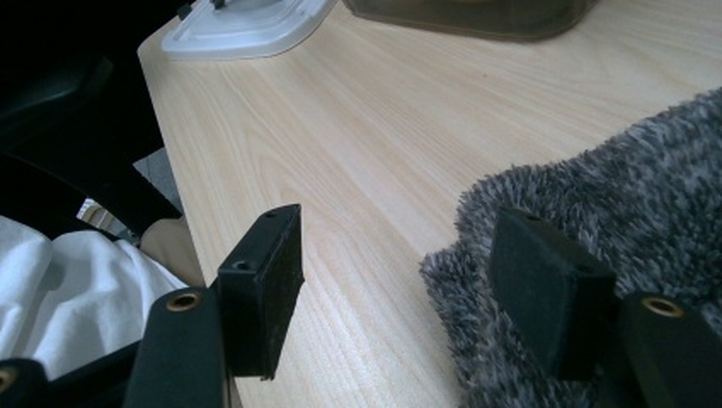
how far apart the spot at pixel (40, 327) and the spot at pixel (709, 220)
Options: 116.6 centimeters | 55.3 centimeters | 80.3 centimeters | 38.1 centimeters

38.1 centimeters

What's the length of the vector from the spot at pixel (675, 187) to the spot at pixel (240, 311)?
Options: 11.3 centimeters | 6.6 centimeters

11.3 centimeters

Estimate, in the real 3D scene, the distance from the spot at pixel (443, 101) to the spot at pixel (566, 192).
Options: 47.7 centimeters | 18.3 centimeters | 11.3 centimeters | 29.6 centimeters

11.3 centimeters

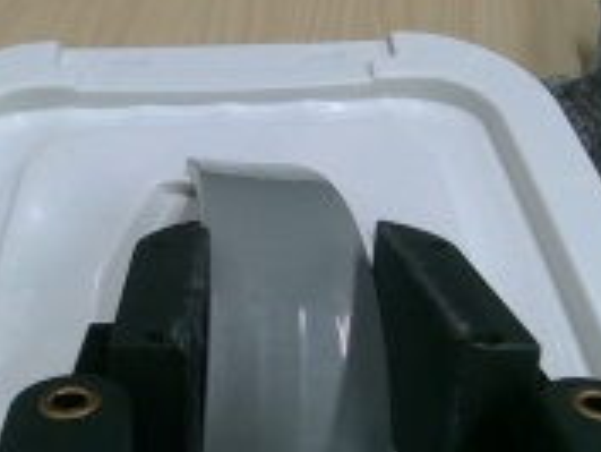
how far apart the spot at pixel (286, 32) and the spot at pixel (483, 429)
Options: 57.7 centimeters | 17.7 centimeters | 38.9 centimeters | 26.2 centimeters

38.9 centimeters

What's the length of the vector from the spot at pixel (521, 344) to the spot at pixel (466, 76)?
Options: 3.5 centimeters | 13.4 centimeters | 6.9 centimeters | 1.8 centimeters

13.4 centimeters

Estimate, in the real 3D scene, the distance from the spot at pixel (572, 416) to the spot at pixel (582, 120).
Options: 8.7 centimeters | 15.4 centimeters | 27.2 centimeters

27.2 centimeters

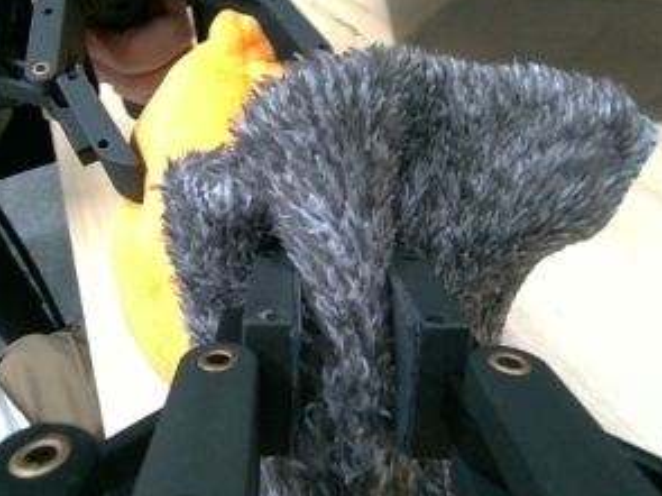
how far apart the spot at pixel (479, 243) and the spot at pixel (391, 198)
Options: 2.0 centimeters | 4.0 centimeters

2.0 centimeters

What's the length of the vector from the spot at pixel (37, 5) to the spot at pixel (470, 402)?
Options: 17.8 centimeters | 9.0 centimeters | 35.2 centimeters | 4.6 centimeters

17.8 centimeters

Estimate, in the real 3D scene, the distance from the spot at pixel (337, 355) to the spot at pixel (288, 171).
Options: 3.1 centimeters | 0.6 centimeters | 1.8 centimeters | 1.0 centimeters

3.1 centimeters

